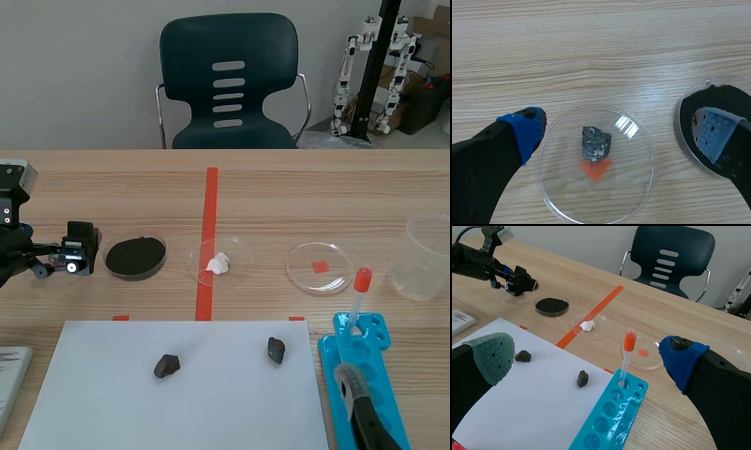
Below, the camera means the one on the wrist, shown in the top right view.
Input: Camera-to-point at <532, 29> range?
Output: approx. 193mm
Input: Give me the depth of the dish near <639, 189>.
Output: approx. 148mm
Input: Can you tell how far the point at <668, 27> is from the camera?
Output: approx. 200mm
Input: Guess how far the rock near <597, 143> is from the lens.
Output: approx. 136mm
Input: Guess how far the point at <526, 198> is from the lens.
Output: approx. 143mm
